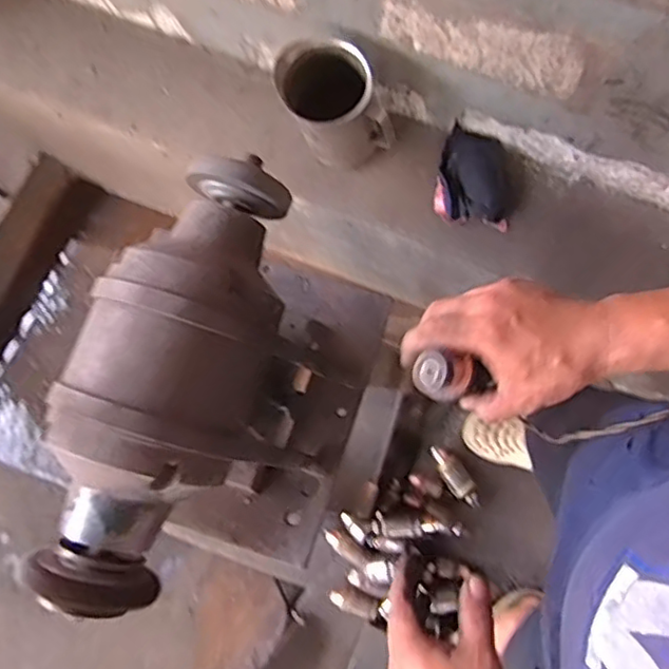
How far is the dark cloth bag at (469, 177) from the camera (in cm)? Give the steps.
Edges: (480, 133), (461, 222)
Actual span ≈ 14.6 cm
Apparent span = √((480 − 461)² + (222 − 133)²) = 91 px
Focal length ≈ 640 px
Distance from the camera = focal length × actual span ÷ apparent span = 640 × 14.6 ÷ 91 = 102.7 cm
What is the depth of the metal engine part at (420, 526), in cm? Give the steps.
Edges: (379, 529), (461, 524)
Actual span ≈ 17.3 cm
Apparent span = √((461 − 379)² + (529 − 524)²) = 82 px
Distance from the camera = focal length × actual span ÷ apparent span = 640 × 17.3 ÷ 82 = 135.0 cm
